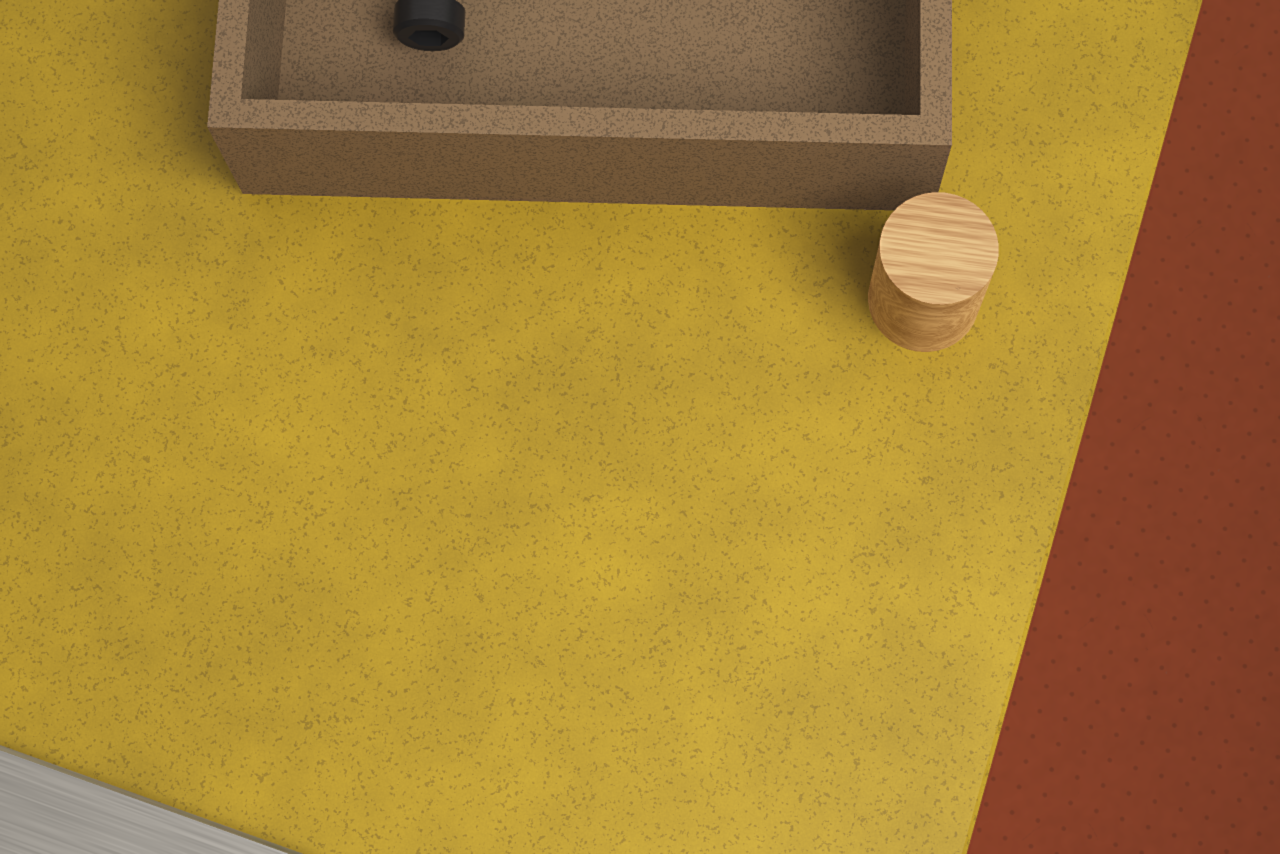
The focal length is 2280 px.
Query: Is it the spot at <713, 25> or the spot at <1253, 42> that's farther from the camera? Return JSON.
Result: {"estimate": "spot at <1253, 42>"}
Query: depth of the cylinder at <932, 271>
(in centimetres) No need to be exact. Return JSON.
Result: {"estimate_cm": 91}
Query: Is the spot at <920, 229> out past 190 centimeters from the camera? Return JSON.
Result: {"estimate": false}
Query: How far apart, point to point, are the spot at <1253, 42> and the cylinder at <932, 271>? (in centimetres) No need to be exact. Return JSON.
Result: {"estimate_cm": 121}
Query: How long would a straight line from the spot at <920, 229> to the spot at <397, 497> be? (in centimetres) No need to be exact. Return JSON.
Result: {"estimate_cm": 24}
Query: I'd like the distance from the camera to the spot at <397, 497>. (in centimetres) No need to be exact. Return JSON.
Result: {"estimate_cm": 96}
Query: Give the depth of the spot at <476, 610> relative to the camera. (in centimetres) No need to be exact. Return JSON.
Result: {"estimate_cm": 94}
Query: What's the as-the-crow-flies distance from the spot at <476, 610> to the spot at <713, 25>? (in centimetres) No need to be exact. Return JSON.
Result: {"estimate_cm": 28}
